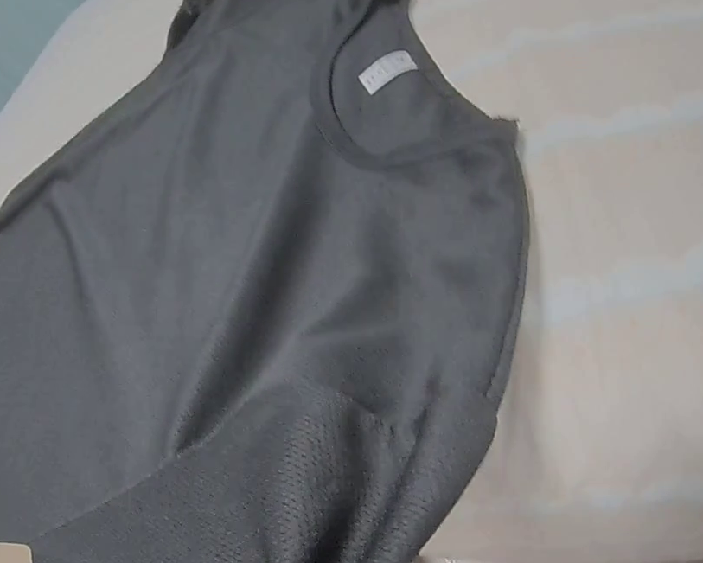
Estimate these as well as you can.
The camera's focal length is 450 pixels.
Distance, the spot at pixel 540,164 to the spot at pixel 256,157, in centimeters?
15.9 cm
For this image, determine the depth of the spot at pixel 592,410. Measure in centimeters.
The spot at pixel 592,410 sits about 13.5 cm away.
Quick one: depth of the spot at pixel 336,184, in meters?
About 0.229 m from the camera.
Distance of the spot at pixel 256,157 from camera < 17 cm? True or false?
false
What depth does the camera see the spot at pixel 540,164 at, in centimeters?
19.0 cm or so.
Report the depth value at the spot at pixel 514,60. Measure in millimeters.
234 mm or so.
